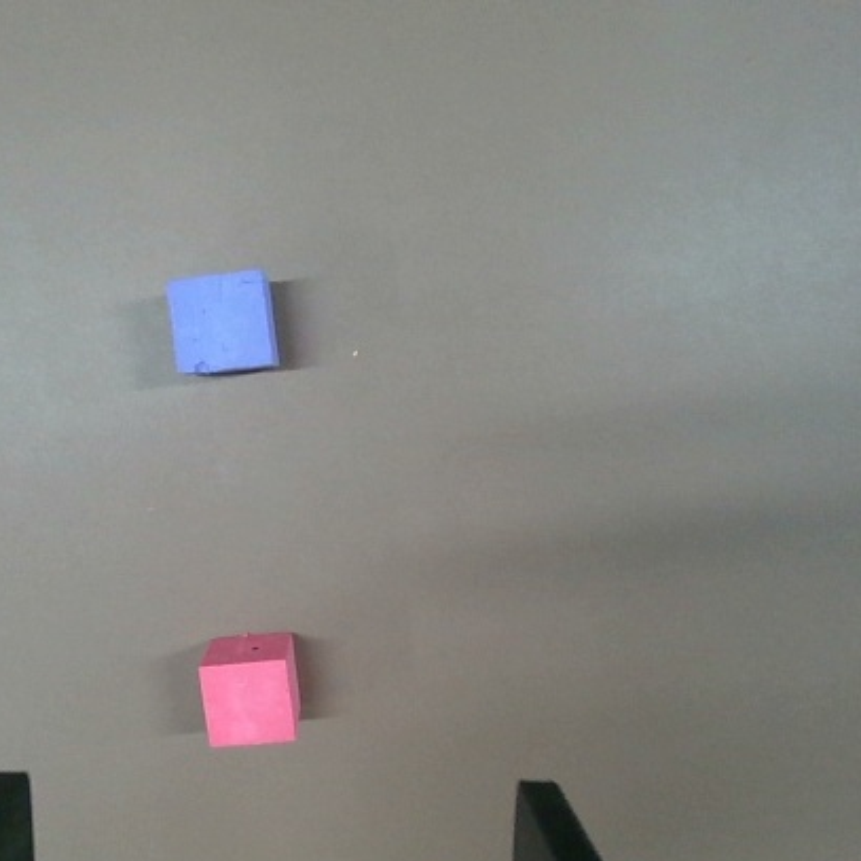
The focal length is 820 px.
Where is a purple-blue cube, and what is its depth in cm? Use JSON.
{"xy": [218, 322], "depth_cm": 51.3}
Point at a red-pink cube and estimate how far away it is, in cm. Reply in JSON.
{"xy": [250, 690], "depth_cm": 55.4}
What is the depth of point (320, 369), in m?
0.574
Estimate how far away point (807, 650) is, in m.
0.602
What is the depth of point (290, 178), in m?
0.553
